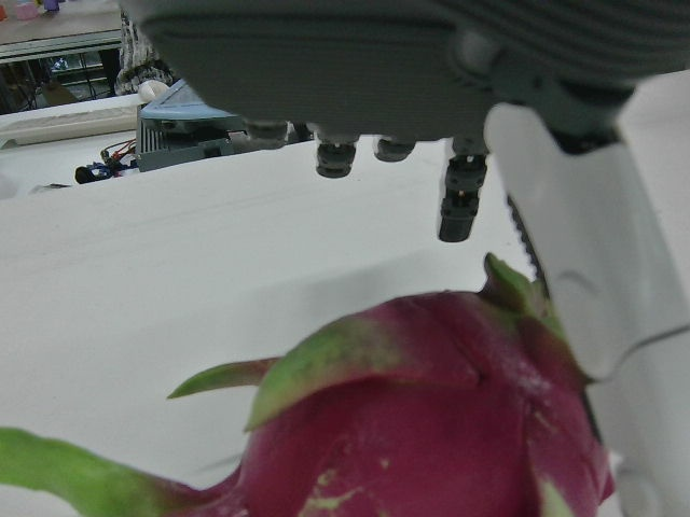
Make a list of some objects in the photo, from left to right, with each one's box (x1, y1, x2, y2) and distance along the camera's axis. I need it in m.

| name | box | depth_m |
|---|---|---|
| red dragon fruit | [0, 255, 612, 517] | 0.113 |
| black cable connector | [439, 155, 486, 242] | 0.177 |

